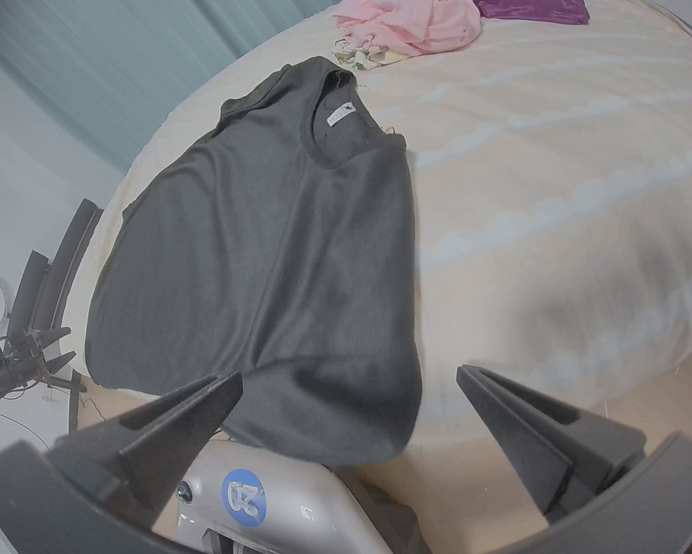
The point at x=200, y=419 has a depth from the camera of 6.2cm.
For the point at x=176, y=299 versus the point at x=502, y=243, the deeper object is the point at x=176, y=299.
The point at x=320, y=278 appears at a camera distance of 14.0cm.
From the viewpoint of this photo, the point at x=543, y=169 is 11.3cm away.
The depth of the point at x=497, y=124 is 13.8cm.
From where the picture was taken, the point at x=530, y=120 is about 12.7cm away.
